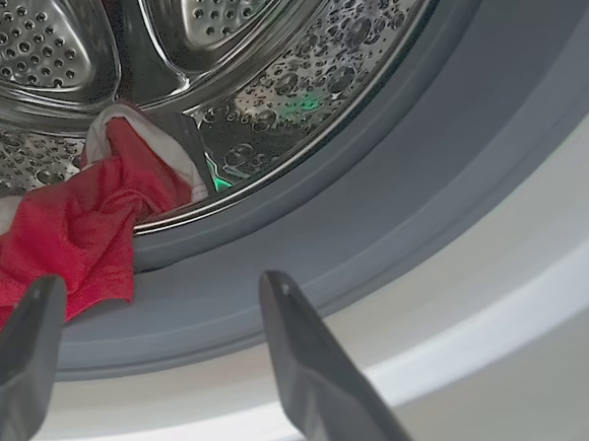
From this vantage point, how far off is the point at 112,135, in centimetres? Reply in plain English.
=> Maybe 33.0 centimeters.
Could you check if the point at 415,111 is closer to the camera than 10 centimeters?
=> no
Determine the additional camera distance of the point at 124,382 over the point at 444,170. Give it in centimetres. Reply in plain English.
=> By about 4.2 centimeters.
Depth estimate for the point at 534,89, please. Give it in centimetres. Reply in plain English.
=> Its depth is about 16.4 centimeters.
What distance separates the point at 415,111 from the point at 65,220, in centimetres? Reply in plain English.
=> approx 16.8 centimeters
